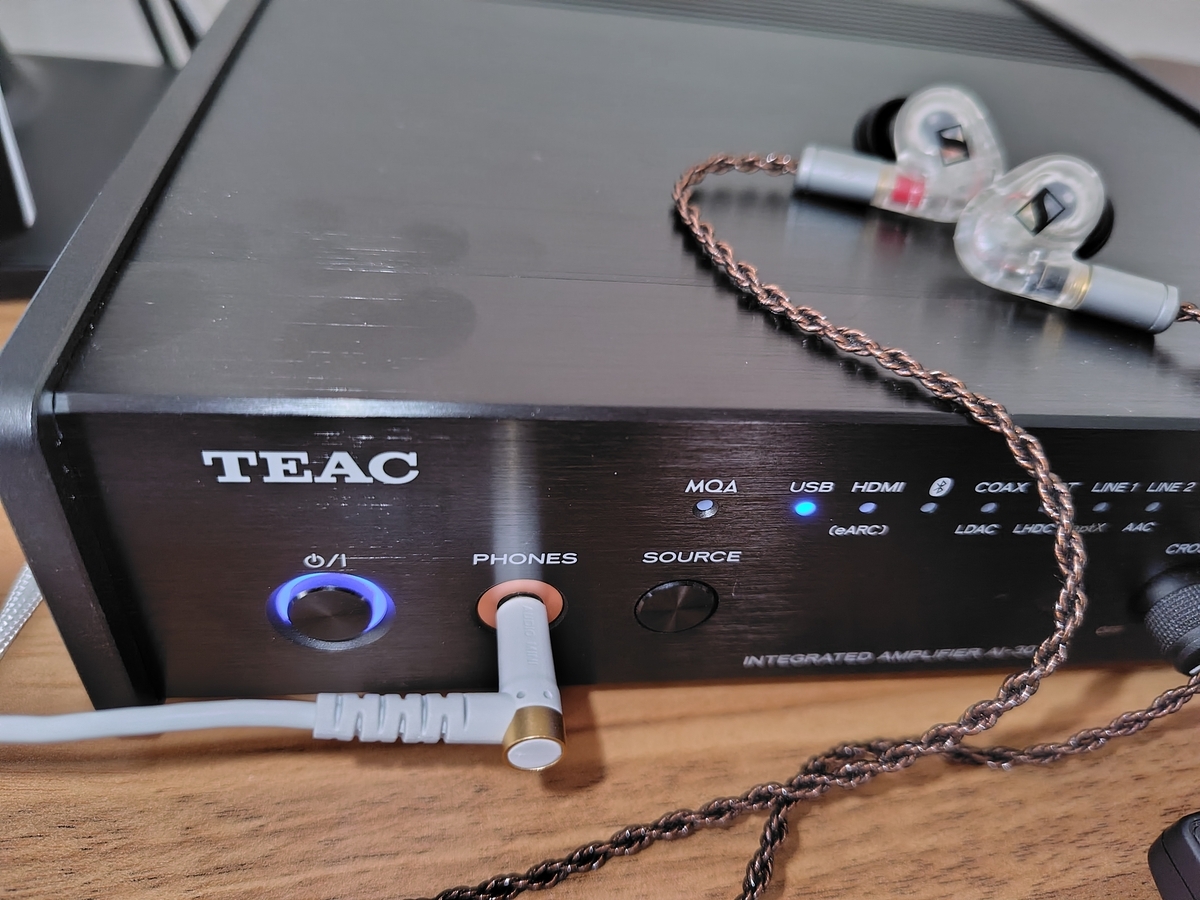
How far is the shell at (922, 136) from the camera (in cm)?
12.9
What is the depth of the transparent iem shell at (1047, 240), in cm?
11.5
